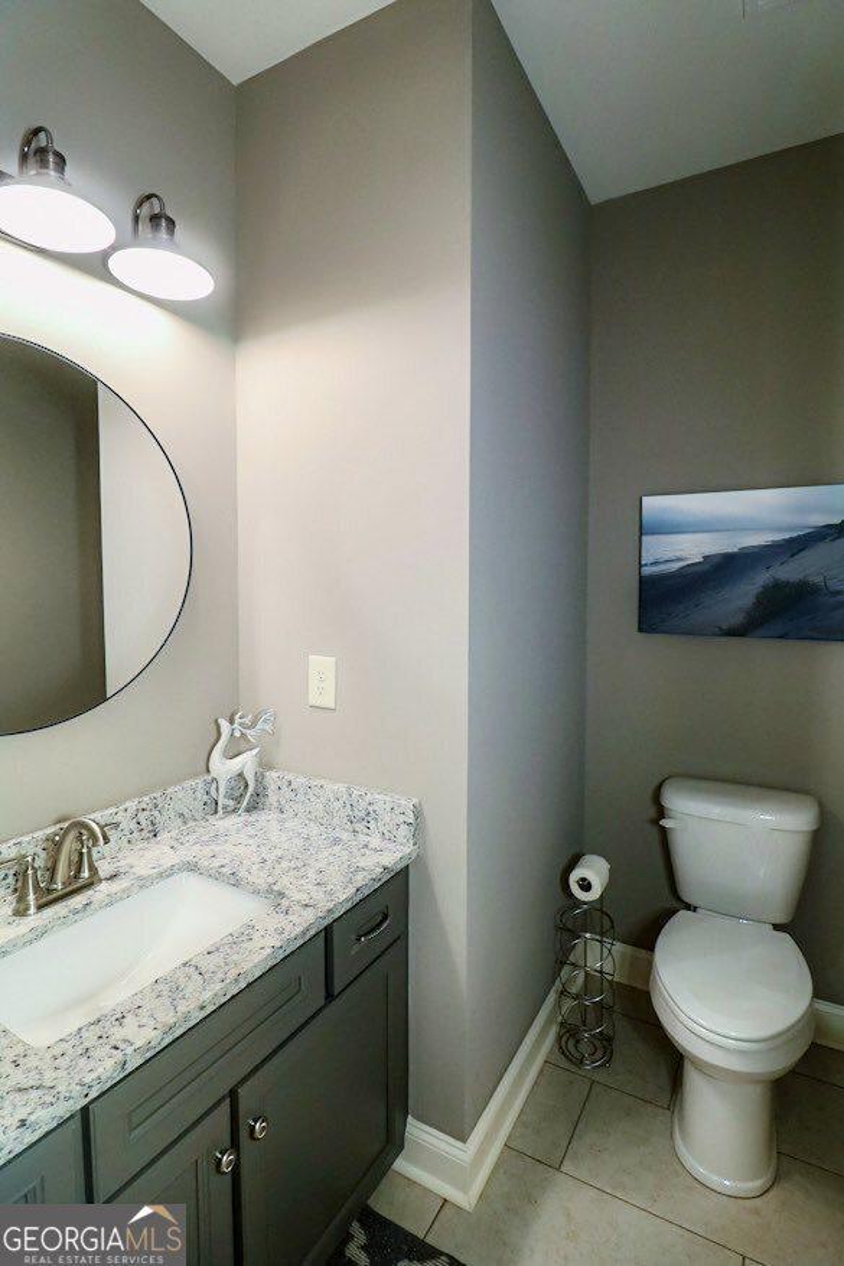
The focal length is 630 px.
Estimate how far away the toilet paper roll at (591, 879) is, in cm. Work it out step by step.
Opposite edges: (587, 854), (587, 904)
Physical size ≈ 15.8 cm
Size in pixels = 904 - 854 = 50 px
Distance from the camera = focal length · physical size / size in pixels = 630 · 15.8 / 50 = 199.1 cm
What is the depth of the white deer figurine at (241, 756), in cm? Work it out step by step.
Opposite edges: (246, 714), (221, 815)
Physical size ≈ 26.6 cm
Size in pixels = √((246 - 221)² + (815 - 714)²) = 104 px
Distance from the camera = focal length · physical size / size in pixels = 630 · 26.6 / 104 = 161.1 cm
